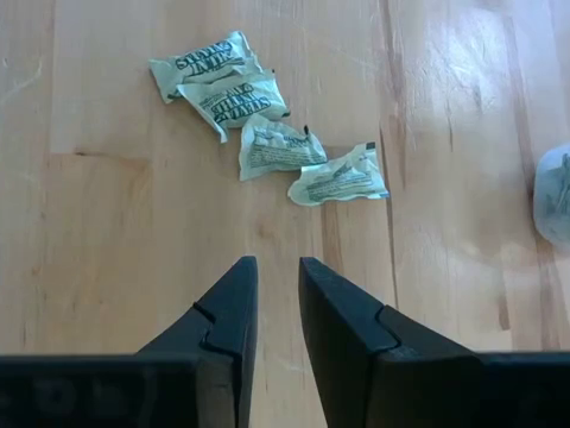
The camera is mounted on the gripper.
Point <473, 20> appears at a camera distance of 29 cm.
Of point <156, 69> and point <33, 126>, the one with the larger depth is point <156, 69>.
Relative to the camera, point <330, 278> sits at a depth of 9 cm.
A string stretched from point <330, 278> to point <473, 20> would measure 27 cm.
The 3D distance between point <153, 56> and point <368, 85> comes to 13 cm.
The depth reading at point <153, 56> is 18 cm.
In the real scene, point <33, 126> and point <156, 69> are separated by 6 cm, point to point.
